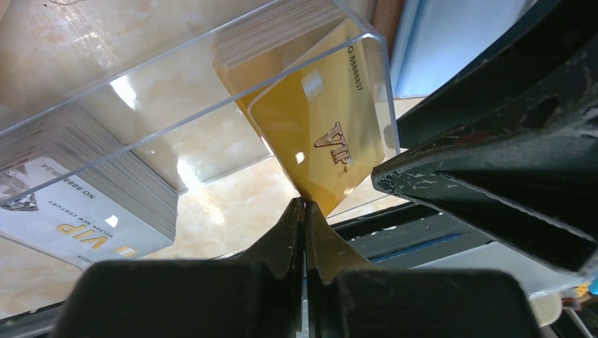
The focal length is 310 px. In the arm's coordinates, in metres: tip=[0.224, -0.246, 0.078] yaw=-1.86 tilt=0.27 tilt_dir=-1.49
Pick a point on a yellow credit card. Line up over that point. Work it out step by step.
Yellow credit card: at (310, 113)
Where the gripper would land: (277, 129)
Gap right in the image ≈ 0.004 m
Gap up in the image ≈ 0.050 m
Image right, in the arm's axes = (cos(yaw), sin(yaw)) = (cos(-1.86), sin(-1.86)) = (-0.285, -0.958)
Image up, in the arm's axes = (-sin(yaw), cos(yaw)) = (0.958, -0.285)
Move = gap right × image right + gap up × image up = 0.004 × (-0.285, -0.958) + 0.050 × (0.958, -0.285) = (0.047, -0.018) m
New position = tip + move = (0.224, -0.246) + (0.047, -0.018) = (0.271, -0.264) m
Length of the move = √(0.047² + (-0.018)²) = 0.050 m
Lined up already (within 0.02 m)? 0.050 ≥ 0.02, so no
